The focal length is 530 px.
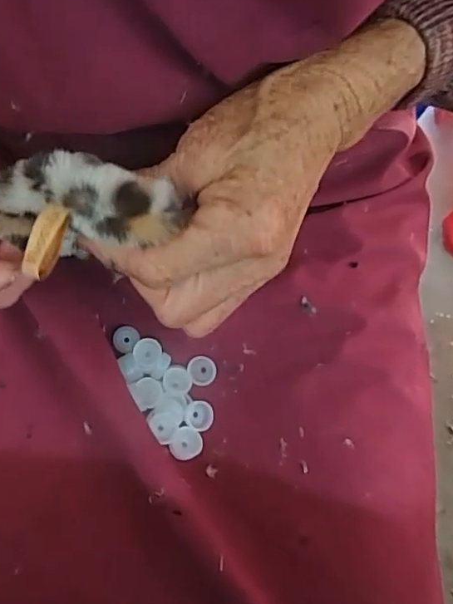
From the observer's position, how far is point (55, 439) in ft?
0.89

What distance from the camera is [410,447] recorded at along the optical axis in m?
0.31

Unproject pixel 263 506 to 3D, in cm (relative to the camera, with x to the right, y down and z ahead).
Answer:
(1.4, 10.7, 29.2)

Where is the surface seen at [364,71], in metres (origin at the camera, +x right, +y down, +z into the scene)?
(0.054, -0.097, 0.231)

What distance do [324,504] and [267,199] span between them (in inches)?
6.55

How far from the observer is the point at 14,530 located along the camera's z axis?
25.5 centimetres

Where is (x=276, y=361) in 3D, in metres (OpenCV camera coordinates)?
(0.023, 0.033, 0.310)

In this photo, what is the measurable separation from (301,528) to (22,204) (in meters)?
0.21

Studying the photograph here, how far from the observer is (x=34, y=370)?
0.916ft

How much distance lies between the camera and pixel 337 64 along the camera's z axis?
23.0 cm

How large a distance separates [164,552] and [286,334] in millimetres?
131

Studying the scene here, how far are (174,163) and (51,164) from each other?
2.03 inches

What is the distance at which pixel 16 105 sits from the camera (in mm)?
227

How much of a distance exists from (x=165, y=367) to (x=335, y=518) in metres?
0.12

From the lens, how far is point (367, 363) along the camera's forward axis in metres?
0.30

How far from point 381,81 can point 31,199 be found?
6.17 inches

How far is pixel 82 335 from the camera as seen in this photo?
28.0 centimetres

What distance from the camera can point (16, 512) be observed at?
25.8cm
